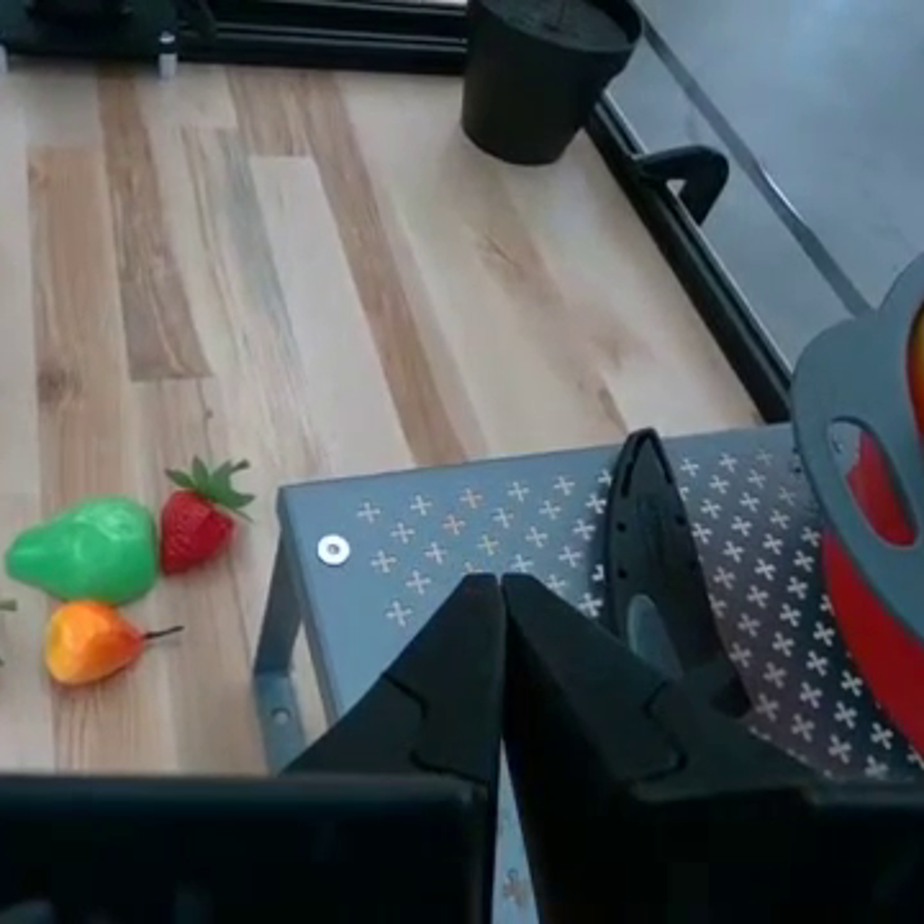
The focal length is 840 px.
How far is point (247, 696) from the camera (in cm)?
33.9
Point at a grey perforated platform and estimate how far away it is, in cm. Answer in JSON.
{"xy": [388, 535], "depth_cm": 23.8}
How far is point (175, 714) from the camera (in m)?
0.328
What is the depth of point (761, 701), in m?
0.235
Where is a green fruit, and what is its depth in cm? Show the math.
Position in the image: (88, 555)
Edge pixels: (8, 551), (155, 551)
Size in pixels = 155 - 8 = 147 px
Real size ≈ 6.0 cm
Depth = focal length · real size / size in pixels = 840 · 6.0 / 147 = 34.3 cm
